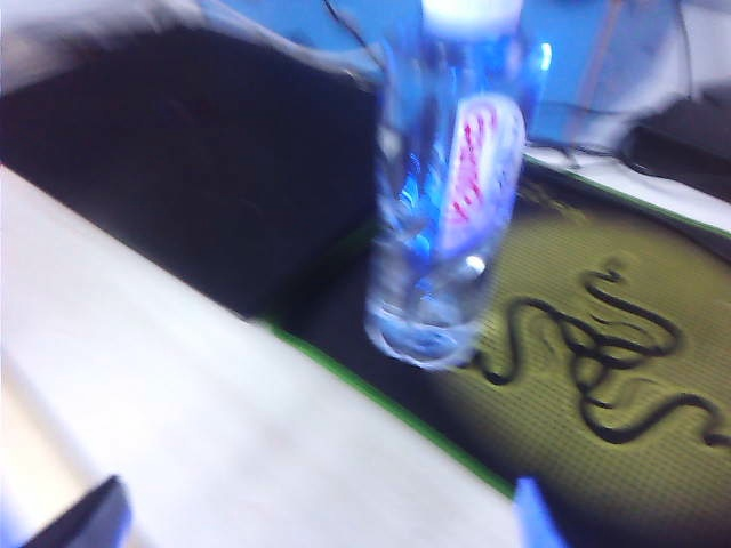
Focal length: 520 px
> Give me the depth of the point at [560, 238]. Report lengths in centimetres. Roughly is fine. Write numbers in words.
thirty-four centimetres
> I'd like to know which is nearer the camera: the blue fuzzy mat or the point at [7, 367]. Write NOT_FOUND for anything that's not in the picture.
NOT_FOUND
